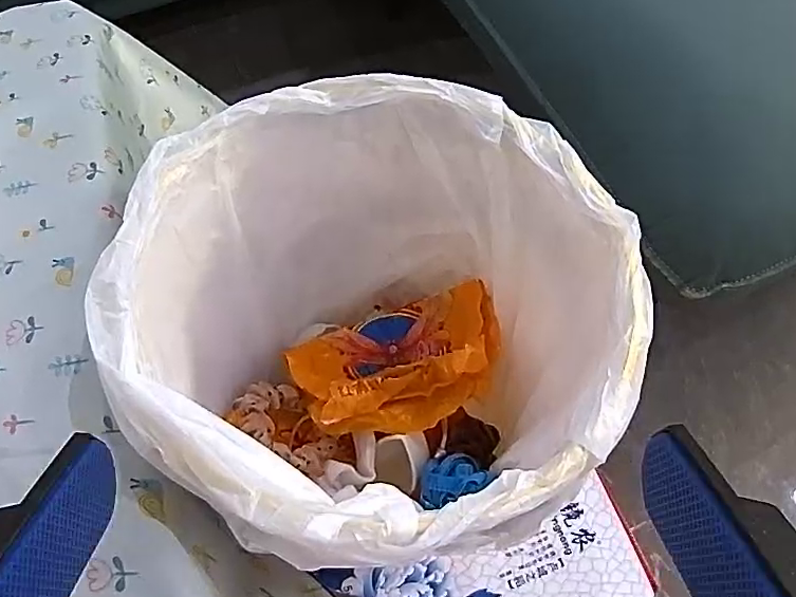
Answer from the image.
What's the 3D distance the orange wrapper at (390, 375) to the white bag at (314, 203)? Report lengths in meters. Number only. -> 0.123
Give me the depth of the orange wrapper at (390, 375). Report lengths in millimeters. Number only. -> 428
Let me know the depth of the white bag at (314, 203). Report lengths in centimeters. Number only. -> 40.8
